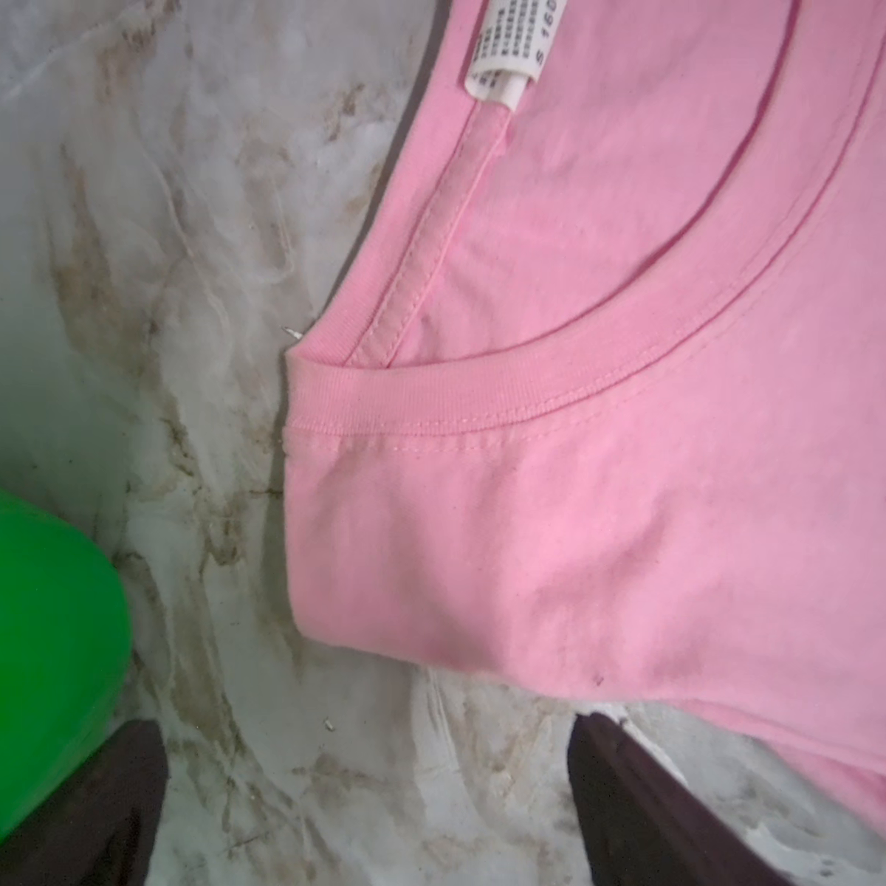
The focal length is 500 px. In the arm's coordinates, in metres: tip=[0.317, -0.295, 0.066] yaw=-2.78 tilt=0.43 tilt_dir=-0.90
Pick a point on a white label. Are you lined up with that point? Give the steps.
White label: at (506, 71)
Where the gripper would land: (392, 637)
Error right in the picture ≈ 0.029 m
Error up in the picture ≈ 0.137 m
Picture right, in the arm's axes = (cos(yaw), sin(yaw)) = (cos(-2.78), sin(-2.78)) = (-0.935, -0.354)
Picture up, in the arm's axes = (-sin(yaw), cos(yaw)) = (0.354, -0.935)
Move = error right × picture right + error up × picture up = 0.029 × (-0.935, -0.354) + 0.137 × (0.354, -0.935) = (0.021, -0.138) m
Goal = tip + move = (0.317, -0.295) + (0.021, -0.138) = (0.338, -0.433) m
Length of the move = √(0.021² + (-0.138)²) = 0.140 m
Lined up (within 0.02 m)? 0.140 ≥ 0.02, so no
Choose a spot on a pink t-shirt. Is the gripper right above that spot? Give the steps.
Pink t-shirt: at (684, 441)
Where the gripper would land: (392, 637)
Error right in the picture ≈ 0.072 m
Error up in the picture ≈ 0.052 m
Picture right, in the arm's axes = (cos(yaw), sin(yaw)) = (cos(-2.78), sin(-2.78)) = (-0.935, -0.354)
Picture up, in the arm's axes = (-sin(yaw), cos(yaw)) = (0.354, -0.935)
Move = error right × picture right + error up × picture up = 0.072 × (-0.935, -0.354) + 0.052 × (0.354, -0.935) = (-0.049, -0.074) m
Goal = tip + move = (0.317, -0.295) + (-0.049, -0.074) = (0.268, -0.369) m
Length of the move = √((-0.049)² + (-0.074)²) = 0.089 m
Lined up (within 0.02 m)? 0.089 ≥ 0.02, so no
